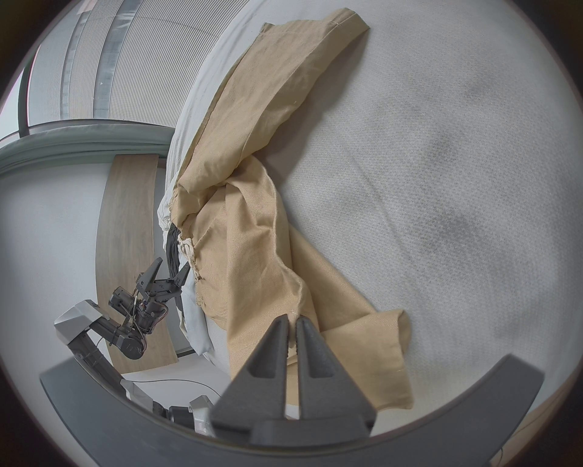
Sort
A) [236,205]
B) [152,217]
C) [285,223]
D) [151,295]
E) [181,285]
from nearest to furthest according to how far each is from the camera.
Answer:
[285,223] < [236,205] < [151,295] < [181,285] < [152,217]

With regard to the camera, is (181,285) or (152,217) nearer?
(181,285)

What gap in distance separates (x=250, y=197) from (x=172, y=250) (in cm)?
48.6

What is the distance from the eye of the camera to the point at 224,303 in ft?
0.741

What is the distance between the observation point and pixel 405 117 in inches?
2.38

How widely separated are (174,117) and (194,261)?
1307 millimetres

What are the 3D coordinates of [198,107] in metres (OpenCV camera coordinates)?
(-0.285, -0.389, 0.355)

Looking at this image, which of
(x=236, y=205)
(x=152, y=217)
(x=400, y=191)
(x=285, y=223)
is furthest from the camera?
(x=152, y=217)

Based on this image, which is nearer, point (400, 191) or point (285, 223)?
point (400, 191)

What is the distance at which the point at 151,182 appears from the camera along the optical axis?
3.013 ft

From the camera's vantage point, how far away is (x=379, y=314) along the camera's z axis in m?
0.078

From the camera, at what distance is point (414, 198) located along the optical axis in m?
0.065

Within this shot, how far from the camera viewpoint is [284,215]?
118 mm

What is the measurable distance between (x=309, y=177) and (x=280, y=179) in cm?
2.9

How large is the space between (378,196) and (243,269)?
111 mm

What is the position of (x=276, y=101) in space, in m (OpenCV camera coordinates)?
(-0.010, -0.091, 0.088)

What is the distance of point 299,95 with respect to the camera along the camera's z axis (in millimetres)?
86

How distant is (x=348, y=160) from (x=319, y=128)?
0.035 m

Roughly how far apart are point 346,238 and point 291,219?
0.046m

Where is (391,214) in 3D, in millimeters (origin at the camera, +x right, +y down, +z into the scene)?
(53, -10, 74)

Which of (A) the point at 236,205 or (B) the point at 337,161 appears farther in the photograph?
(A) the point at 236,205

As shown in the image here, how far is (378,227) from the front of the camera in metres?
0.079

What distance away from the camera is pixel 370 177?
0.080 meters
